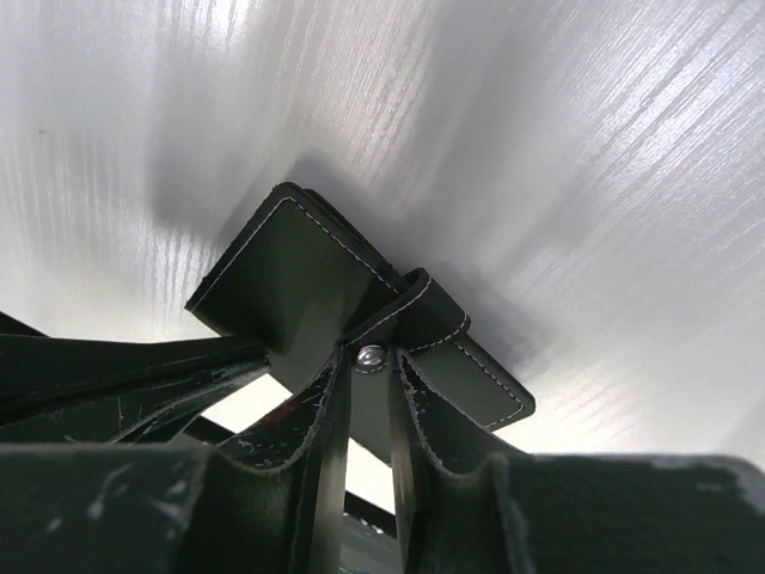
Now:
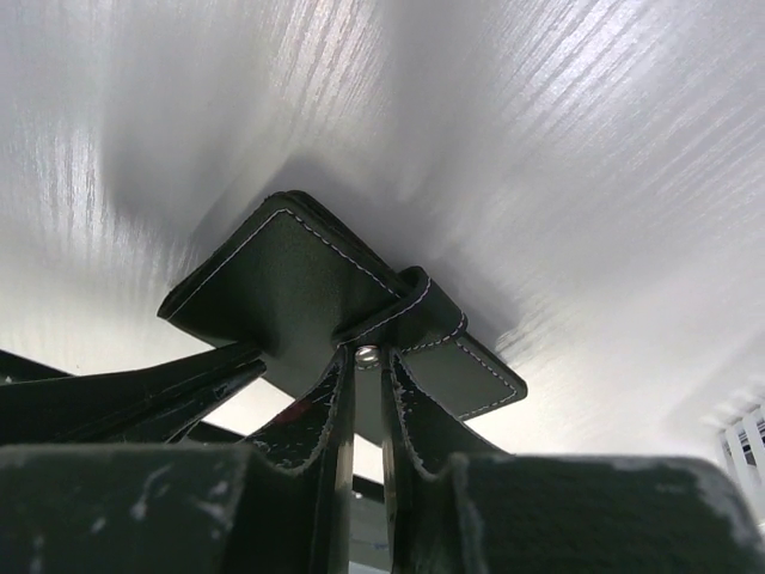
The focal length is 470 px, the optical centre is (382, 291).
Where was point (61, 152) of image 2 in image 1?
[114, 159]
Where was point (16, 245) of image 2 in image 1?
[78, 247]
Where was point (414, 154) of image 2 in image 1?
[407, 152]
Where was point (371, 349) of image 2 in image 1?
[373, 350]
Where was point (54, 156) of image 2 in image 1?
[109, 163]
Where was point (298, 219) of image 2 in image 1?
[300, 207]
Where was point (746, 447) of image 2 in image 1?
out of view
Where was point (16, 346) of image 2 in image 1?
hidden
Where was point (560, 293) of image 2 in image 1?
[566, 301]
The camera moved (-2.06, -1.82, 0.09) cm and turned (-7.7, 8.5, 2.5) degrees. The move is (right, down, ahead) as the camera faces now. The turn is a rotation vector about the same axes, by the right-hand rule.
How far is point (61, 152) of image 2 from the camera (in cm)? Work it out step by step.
In image 1: (114, 159)
Lens distortion: small
Corrected for the turn = (114, 159) rotated by (7.7, -8.5, -2.5) degrees = (-13, 84)
Parallax in x = -13 − 61 = -74 px
Pixels from centre = -13 − 382 = -395 px
Depth = (focal length × move right − pixels from centre × move ahead) ÷ parallax = (470 × (-2.06) − (-395) × 0.09) ÷ (-74) = (-968.2 − (-35.55)) ÷ (-74) = -932.65 ÷ (-74) = 12.6 cm
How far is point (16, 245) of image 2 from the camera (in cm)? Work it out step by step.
In image 1: (78, 247)
Lens distortion: small
Corrected for the turn = (78, 247) rotated by (7.7, -8.5, -2.5) degrees = (-44, 190)
Parallax in x = -44 − 16 = -60 px
Pixels from centre = -44 − 382 = -426 px
Depth = (focal length × move right − pixels from centre × move ahead) ÷ parallax = (470 × (-2.06) − (-426) × 0.09) ÷ (-60) = (-968.2 − (-38.34)) ÷ (-60) = -929.86 ÷ (-60) = 15.5 cm
